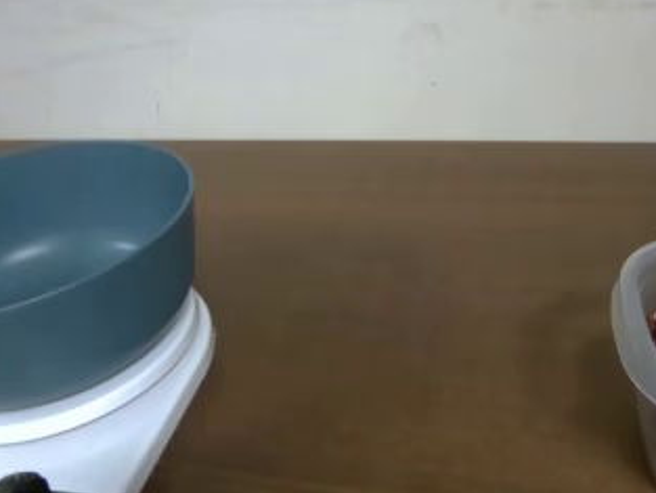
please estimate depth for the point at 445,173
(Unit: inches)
21.7 inches
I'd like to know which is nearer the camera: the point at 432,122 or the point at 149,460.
the point at 149,460
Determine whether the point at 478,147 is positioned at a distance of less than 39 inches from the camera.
yes
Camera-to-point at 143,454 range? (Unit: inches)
11.7 inches
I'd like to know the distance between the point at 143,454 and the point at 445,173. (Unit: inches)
13.5 inches
